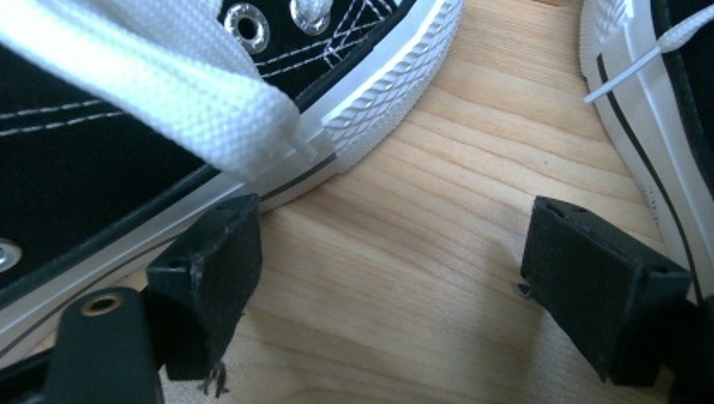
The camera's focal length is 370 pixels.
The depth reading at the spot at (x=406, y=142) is 12.5 cm.
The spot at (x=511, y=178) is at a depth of 11.9 cm.
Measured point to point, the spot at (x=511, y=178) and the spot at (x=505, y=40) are 6.7 cm apart.
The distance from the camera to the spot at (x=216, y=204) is 8.5 cm.
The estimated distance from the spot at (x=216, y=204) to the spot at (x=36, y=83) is 3.8 cm.
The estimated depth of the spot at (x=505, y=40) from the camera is 15.0 cm.
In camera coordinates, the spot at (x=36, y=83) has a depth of 6.1 cm.
